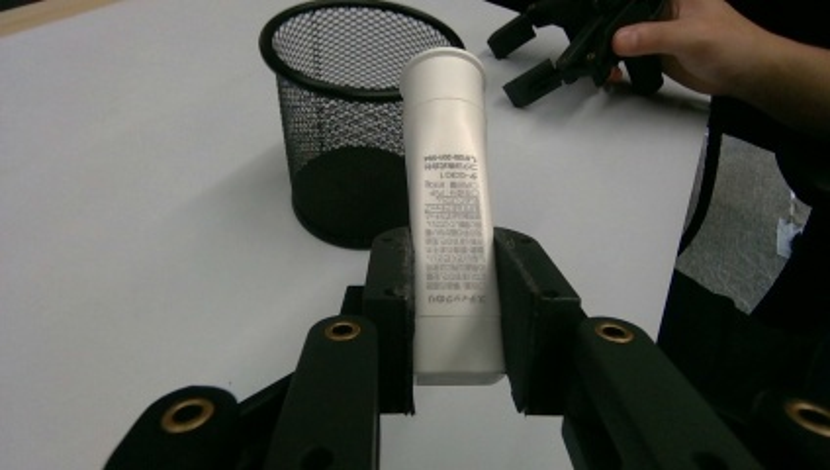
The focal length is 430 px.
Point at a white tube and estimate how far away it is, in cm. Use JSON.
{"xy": [459, 357], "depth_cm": 9.0}
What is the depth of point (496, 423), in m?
0.181
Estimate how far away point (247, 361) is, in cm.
18.8
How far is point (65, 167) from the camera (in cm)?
25.3
